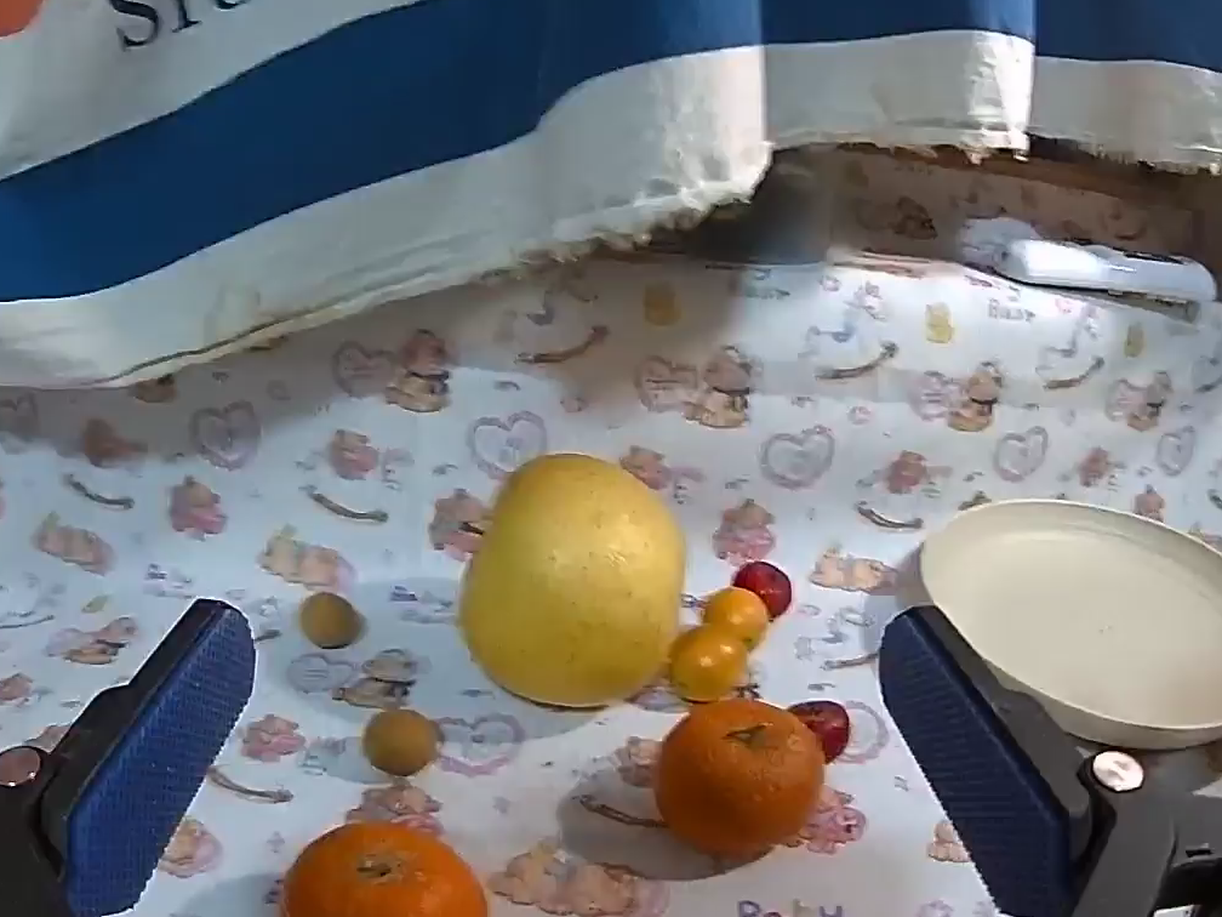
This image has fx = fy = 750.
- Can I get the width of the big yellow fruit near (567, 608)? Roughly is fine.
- approx. 3 in
